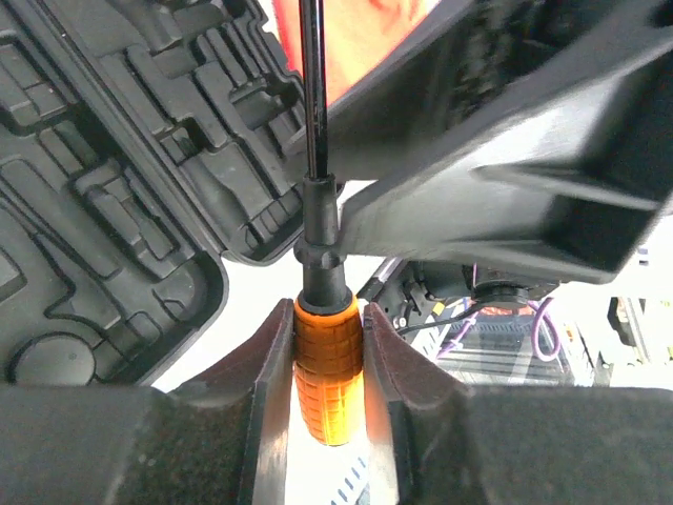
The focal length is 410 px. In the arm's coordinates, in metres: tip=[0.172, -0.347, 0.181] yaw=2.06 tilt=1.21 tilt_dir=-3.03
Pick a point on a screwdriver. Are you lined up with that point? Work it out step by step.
Screwdriver: at (328, 326)
Spot straight below the gripper: (158, 318)
Gap right in the picture ≈ -0.016 m (as if seen from straight overhead; perspective puts the point's pixel right of the landing spot)
Gap up in the picture ≈ -0.006 m
Picture right, in the arm's axes = (cos(yaw), sin(yaw)) = (cos(2.06), sin(2.06)) = (-0.470, 0.883)
Picture up, in the arm's axes = (-sin(yaw), cos(yaw)) = (-0.883, -0.470)
Move = gap right × picture right + gap up × picture up = -0.016 × (-0.470, 0.883) + (-0.006) × (-0.883, -0.470) = (0.013, -0.011) m
New position = tip + move = (0.172, -0.347) + (0.013, -0.011) = (0.185, -0.358) m
Length of the move = √(0.013² + (-0.011)²) = 0.017 m
Lined up (within 0.02 m)? 0.017 < 0.02, so yes
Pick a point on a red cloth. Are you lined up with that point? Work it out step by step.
Red cloth: at (363, 28)
Spot straight below the gripper: (158, 318)
Gap right in the picture ≈ 0.179 m
Gap up in the picture ≈ 0.305 m
Picture right, in the arm's axes = (cos(yaw), sin(yaw)) = (cos(2.06), sin(2.06)) = (-0.470, 0.883)
Picture up, in the arm's axes = (-sin(yaw), cos(yaw)) = (-0.883, -0.470)
Move = gap right × picture right + gap up × picture up = 0.179 × (-0.470, 0.883) + 0.305 × (-0.883, -0.470) = (-0.353, 0.015) m
New position = tip + move = (0.172, -0.347) + (-0.353, 0.015) = (-0.181, -0.332) m
Length of the move = √((-0.353)² + 0.015²) = 0.353 m
Lined up (within 0.02 m)? 0.353 ≥ 0.02, so no
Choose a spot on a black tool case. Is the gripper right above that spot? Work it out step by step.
Black tool case: at (150, 113)
Spot straight below the gripper: (158, 318)
Gap right in the picture ≈ -0.022 m
Gap up in the picture ≈ 0.129 m
Picture right, in the arm's axes = (cos(yaw), sin(yaw)) = (cos(2.06), sin(2.06)) = (-0.470, 0.883)
Picture up, in the arm's axes = (-sin(yaw), cos(yaw)) = (-0.883, -0.470)
Move = gap right × picture right + gap up × picture up = -0.022 × (-0.470, 0.883) + 0.129 × (-0.883, -0.470) = (-0.104, -0.080) m
New position = tip + move = (0.172, -0.347) + (-0.104, -0.080) = (0.068, -0.427) m
Length of the move = √((-0.104)² + (-0.080)²) = 0.131 m
Lined up (within 0.02 m)? 0.131 ≥ 0.02, so no
